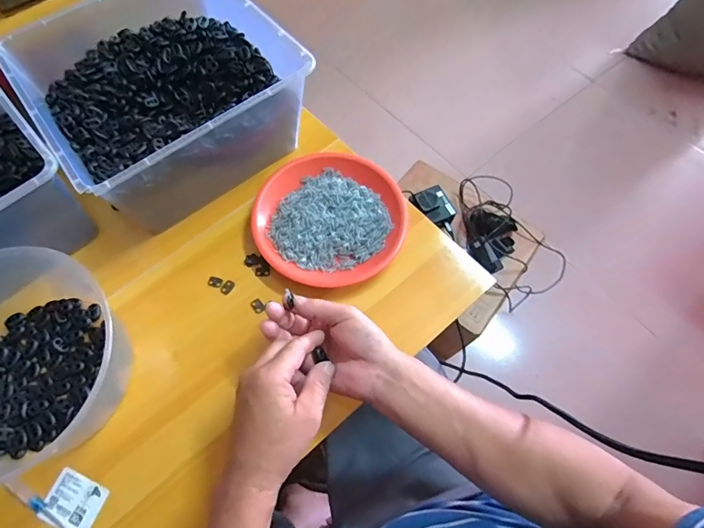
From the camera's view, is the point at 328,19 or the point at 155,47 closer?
the point at 155,47

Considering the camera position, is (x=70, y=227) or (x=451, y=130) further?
(x=451, y=130)

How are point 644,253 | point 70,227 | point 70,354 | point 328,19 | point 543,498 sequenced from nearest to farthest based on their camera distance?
point 543,498 → point 70,354 → point 70,227 → point 644,253 → point 328,19

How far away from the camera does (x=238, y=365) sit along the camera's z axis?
0.453 metres

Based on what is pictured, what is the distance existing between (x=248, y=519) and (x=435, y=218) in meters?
0.632

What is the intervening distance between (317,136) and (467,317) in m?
0.434

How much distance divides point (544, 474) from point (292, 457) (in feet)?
0.707

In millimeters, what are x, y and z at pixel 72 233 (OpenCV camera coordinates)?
(-367, -40, 484)

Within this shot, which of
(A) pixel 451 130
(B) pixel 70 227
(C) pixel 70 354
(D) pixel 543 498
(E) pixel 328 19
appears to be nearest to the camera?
(D) pixel 543 498

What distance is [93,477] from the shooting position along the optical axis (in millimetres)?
392

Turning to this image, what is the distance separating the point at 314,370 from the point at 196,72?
43.2cm

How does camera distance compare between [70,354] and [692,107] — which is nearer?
[70,354]

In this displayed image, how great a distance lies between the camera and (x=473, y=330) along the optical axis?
76.2 cm

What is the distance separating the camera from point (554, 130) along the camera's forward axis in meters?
1.407

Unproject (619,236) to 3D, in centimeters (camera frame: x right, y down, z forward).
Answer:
(77.1, -7.9, 123.0)

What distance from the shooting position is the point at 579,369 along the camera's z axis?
100.4 centimetres

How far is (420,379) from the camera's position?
376 mm

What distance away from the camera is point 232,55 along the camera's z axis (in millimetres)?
517

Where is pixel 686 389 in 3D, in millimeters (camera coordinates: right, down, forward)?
(737, 280, 953)

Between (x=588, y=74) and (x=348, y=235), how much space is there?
1.290m

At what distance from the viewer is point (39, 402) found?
0.409 metres

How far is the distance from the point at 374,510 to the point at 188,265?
382mm

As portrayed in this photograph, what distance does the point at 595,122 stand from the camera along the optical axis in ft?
4.456
